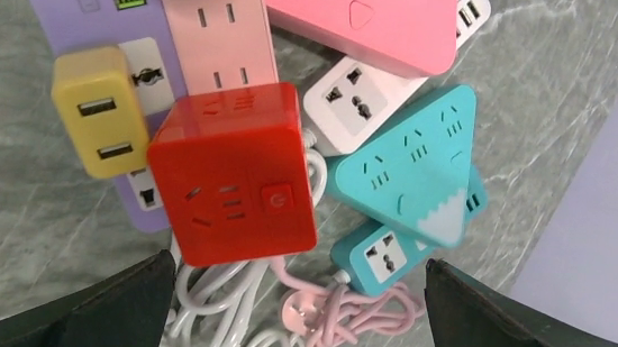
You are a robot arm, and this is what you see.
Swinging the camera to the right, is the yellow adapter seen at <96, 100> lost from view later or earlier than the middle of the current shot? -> earlier
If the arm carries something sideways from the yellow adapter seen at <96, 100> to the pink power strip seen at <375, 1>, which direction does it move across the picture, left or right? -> right
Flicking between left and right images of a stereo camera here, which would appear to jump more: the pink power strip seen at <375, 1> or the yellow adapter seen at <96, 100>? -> the yellow adapter
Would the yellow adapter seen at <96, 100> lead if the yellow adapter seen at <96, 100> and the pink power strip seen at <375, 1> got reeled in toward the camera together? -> yes
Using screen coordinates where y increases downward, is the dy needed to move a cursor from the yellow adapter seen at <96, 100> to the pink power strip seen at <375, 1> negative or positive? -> negative
